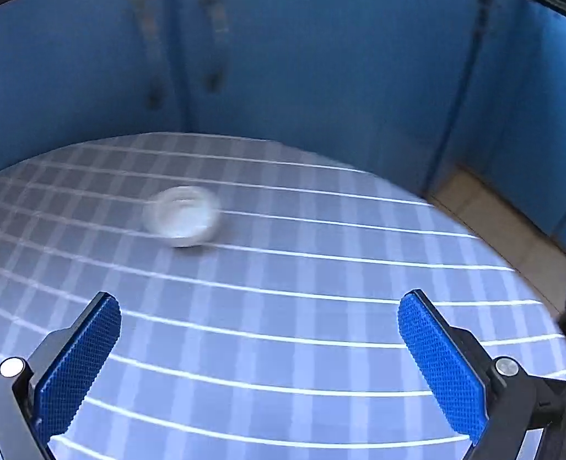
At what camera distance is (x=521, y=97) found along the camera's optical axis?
86.2cm

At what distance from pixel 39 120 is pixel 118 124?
78mm

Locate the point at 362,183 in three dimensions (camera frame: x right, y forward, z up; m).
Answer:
(0.056, 0.232, 0.032)

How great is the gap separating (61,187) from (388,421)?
0.838 feet

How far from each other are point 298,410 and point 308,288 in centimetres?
6.5

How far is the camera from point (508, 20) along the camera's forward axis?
0.672 metres

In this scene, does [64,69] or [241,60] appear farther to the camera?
[241,60]

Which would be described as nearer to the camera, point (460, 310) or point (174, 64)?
point (460, 310)

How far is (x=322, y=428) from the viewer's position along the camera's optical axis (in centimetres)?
13.2

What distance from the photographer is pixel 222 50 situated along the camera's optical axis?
0.299 metres

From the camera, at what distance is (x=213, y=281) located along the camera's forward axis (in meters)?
0.176

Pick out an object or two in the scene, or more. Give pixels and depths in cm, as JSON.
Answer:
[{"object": "blue checked cloth", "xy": [315, 378], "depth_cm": 14.7}, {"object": "white paper cup", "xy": [182, 216], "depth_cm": 19.3}]

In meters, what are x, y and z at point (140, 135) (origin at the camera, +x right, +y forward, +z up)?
(-0.116, 0.254, 0.077)

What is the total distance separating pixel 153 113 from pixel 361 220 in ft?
0.731

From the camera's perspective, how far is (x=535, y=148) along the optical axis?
90.2 centimetres

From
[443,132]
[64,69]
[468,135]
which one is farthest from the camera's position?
[468,135]

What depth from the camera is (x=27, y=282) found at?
0.526 ft

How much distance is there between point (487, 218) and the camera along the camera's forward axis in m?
1.067
